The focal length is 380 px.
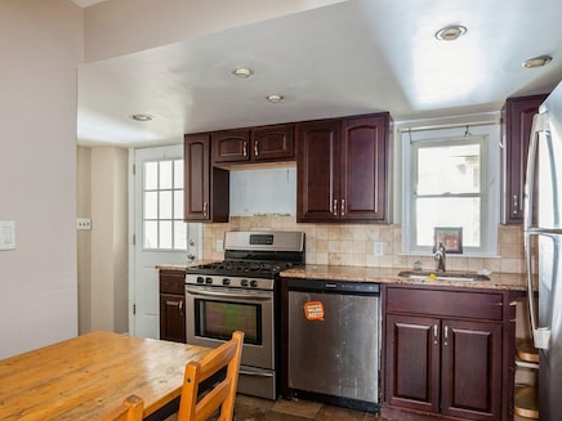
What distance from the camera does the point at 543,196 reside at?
1.55m

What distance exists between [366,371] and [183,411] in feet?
6.42

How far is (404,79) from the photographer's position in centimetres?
230

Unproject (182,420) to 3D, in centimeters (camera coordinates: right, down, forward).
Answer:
(-26, 55, 96)

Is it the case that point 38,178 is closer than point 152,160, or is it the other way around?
point 38,178

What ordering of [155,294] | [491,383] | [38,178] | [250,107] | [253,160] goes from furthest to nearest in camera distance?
[155,294] → [253,160] → [250,107] → [491,383] → [38,178]

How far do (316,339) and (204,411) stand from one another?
1782mm

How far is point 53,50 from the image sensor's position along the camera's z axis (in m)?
1.92

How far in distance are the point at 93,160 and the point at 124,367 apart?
11.3 ft

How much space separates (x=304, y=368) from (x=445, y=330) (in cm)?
101

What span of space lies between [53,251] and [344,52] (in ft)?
5.81

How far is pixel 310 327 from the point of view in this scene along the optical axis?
9.03ft

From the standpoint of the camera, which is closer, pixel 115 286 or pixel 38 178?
pixel 38 178

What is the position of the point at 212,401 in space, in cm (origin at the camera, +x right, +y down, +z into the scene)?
(-21, 57, 110)

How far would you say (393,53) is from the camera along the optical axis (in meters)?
1.96

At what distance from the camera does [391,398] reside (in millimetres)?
2563

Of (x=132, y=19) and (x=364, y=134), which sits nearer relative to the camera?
(x=132, y=19)

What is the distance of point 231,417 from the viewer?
1.28 meters

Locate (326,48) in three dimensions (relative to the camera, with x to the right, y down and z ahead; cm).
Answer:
(22, -79, 191)

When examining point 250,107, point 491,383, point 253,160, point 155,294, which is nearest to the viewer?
point 491,383

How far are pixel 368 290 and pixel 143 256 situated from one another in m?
2.65

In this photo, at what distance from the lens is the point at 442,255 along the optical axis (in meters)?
2.95

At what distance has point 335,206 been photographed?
3.07m
